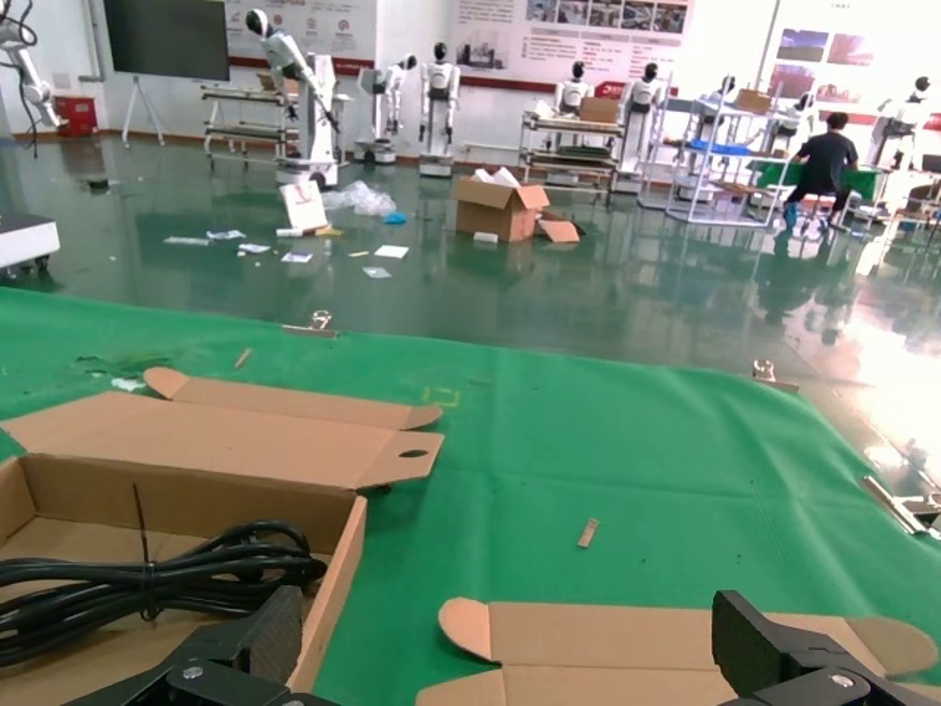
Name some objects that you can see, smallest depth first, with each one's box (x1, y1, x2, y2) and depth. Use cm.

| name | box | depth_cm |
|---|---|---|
| black coiled cable | [0, 521, 326, 668] | 33.8 |
| open cardboard box | [416, 599, 938, 706] | 33.8 |
| open cardboard box | [0, 371, 443, 705] | 41.1 |
| open cardboard box | [453, 178, 578, 243] | 409.3 |
| clear plastic bag | [322, 181, 397, 216] | 478.4 |
| white humanoid robot | [867, 76, 931, 171] | 500.1 |
| white humanoid robot | [246, 9, 338, 188] | 519.3 |
| white humanoid robot | [678, 75, 737, 203] | 549.9 |
| white humanoid robot | [620, 63, 663, 176] | 590.0 |
| red box | [54, 96, 99, 137] | 592.4 |
| black display screen | [104, 0, 229, 81] | 596.6 |
| white humanoid robot | [554, 62, 594, 116] | 610.2 |
| white humanoid robot | [419, 43, 460, 178] | 623.6 |
| white humanoid robot | [356, 54, 418, 165] | 637.4 |

